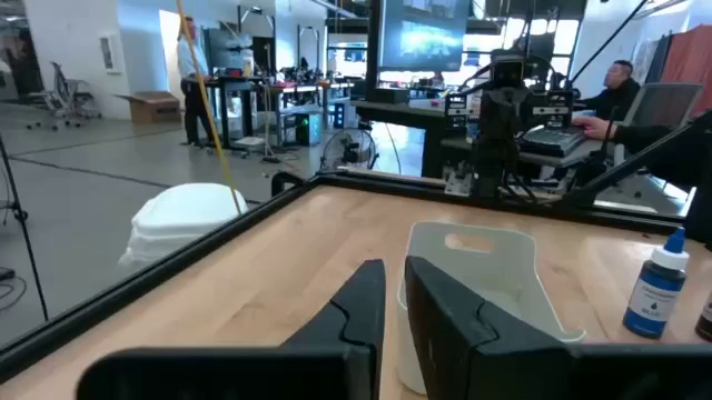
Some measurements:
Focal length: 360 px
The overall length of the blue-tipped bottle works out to 11.9 centimeters.
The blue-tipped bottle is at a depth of 35.5 centimeters.
